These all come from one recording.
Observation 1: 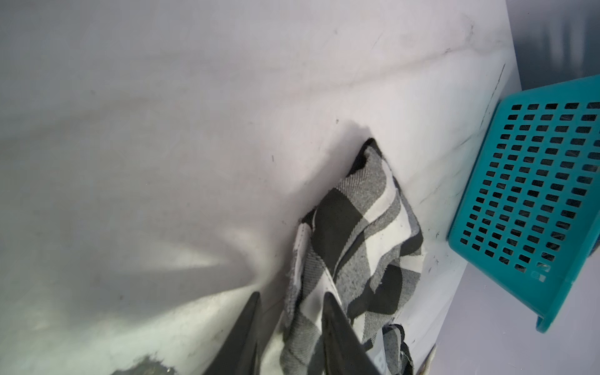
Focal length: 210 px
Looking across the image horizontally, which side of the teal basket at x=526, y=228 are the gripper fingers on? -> Left
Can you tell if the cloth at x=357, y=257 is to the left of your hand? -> Nope
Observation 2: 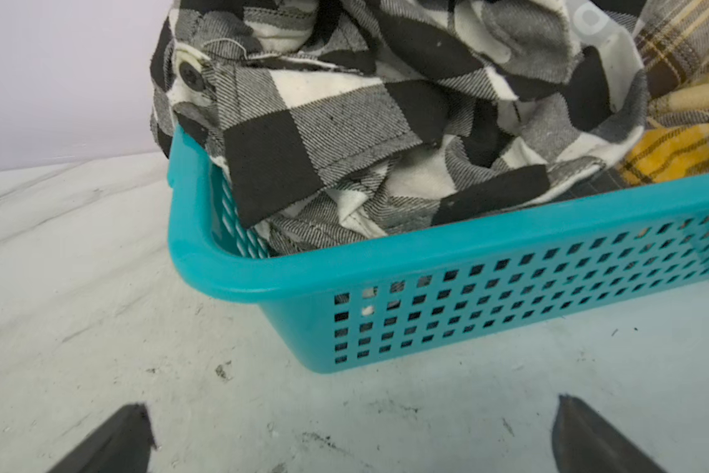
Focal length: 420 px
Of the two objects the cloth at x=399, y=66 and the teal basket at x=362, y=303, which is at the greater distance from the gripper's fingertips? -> The cloth
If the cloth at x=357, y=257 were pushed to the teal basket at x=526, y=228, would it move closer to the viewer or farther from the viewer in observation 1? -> Farther
